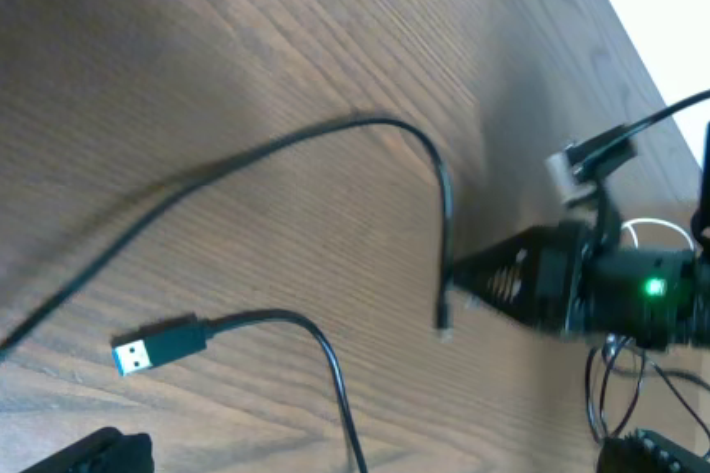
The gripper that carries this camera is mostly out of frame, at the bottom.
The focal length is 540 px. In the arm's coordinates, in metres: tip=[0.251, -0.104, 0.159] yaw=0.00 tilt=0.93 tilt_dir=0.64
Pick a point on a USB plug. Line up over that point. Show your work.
USB plug: at (168, 339)
Spot straight below the gripper: (62, 366)
Error right in the image ≈ 0.042 m
Error up in the image ≈ 0.009 m
Image right, in the arm's axes = (cos(yaw), sin(yaw)) = (cos(0.00), sin(0.00)) = (1.000, 0.000)
Image up, in the arm's axes = (-sin(yaw), cos(yaw)) = (0.000, 1.000)
Move = error right * image right + error up * image up = 0.042 * (1.000, 0.000) + 0.009 * (0.000, 1.000) = (0.042, 0.009) m
Goal = tip + move = (0.251, -0.104) + (0.042, 0.009) = (0.293, -0.095) m
Length of the move = sqrt(0.042^2 + 0.009^2) = 0.043 m
Lined up to begin with (within 0.02 m)? 0.043 >= 0.02, so no
